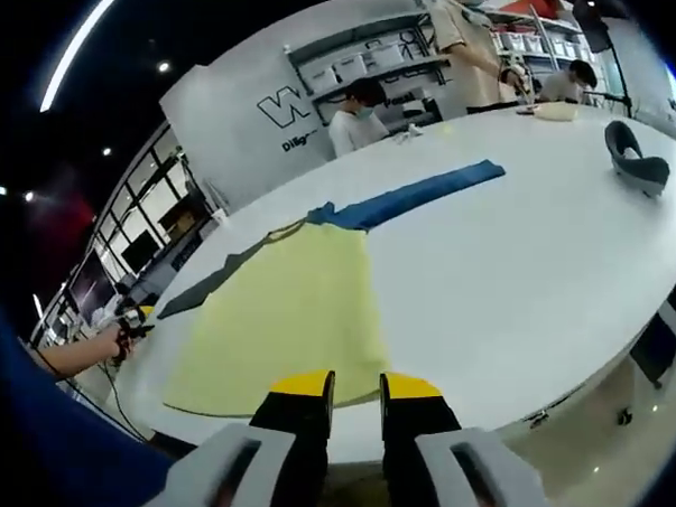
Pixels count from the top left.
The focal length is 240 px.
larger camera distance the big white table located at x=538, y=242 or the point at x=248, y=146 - the point at x=248, y=146
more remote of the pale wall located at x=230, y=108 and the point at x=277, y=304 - the pale wall located at x=230, y=108
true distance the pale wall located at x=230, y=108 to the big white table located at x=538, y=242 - 315.5 centimeters
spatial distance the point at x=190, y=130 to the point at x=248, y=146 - 86.3 centimeters
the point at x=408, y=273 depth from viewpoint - 26.5 centimeters
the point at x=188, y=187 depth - 243.6 centimeters
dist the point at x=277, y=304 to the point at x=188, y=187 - 289.1 centimeters
